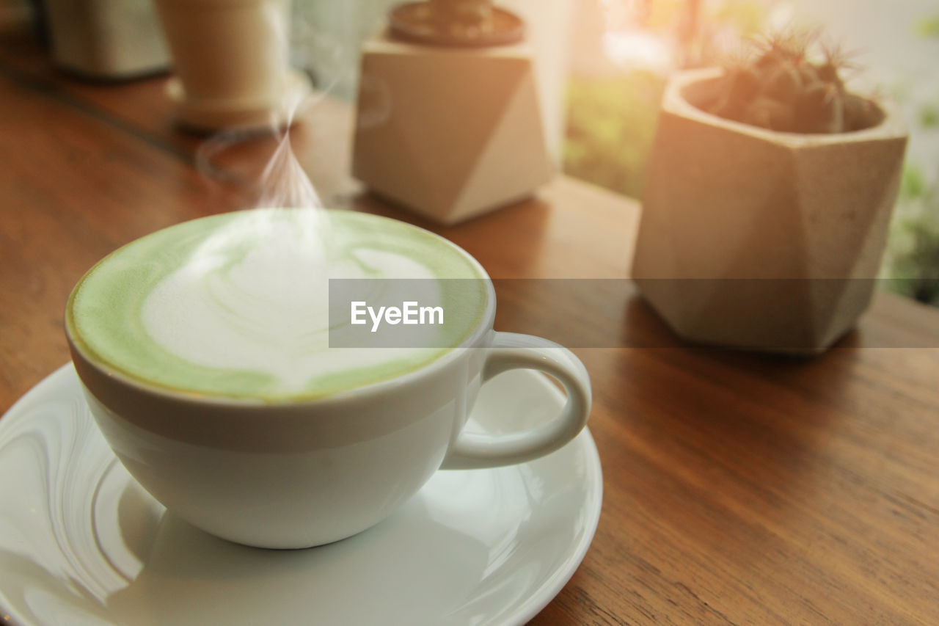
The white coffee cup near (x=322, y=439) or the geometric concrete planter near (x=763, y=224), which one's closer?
The white coffee cup.
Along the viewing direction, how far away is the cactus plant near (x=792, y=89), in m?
0.375 meters.
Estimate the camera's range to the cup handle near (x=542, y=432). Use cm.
29.6 centimeters.
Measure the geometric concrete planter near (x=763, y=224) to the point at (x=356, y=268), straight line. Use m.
0.144 meters.
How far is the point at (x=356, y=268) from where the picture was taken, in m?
0.303 meters.
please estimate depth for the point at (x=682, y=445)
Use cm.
34.7 centimeters.
